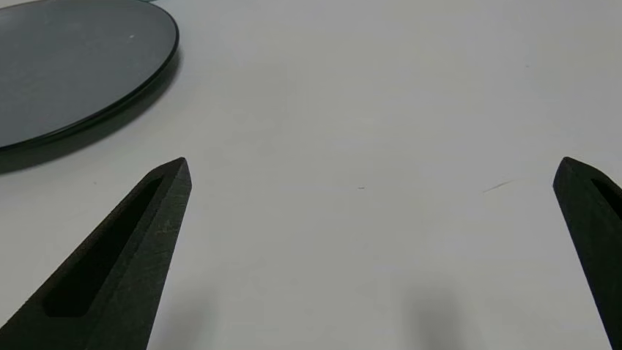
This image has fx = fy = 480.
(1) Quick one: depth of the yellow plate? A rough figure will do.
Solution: can't see any yellow plate
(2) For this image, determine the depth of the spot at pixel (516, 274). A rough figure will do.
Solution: around 21 centimeters
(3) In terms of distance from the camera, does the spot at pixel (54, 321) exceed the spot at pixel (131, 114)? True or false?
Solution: false
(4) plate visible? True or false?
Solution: true
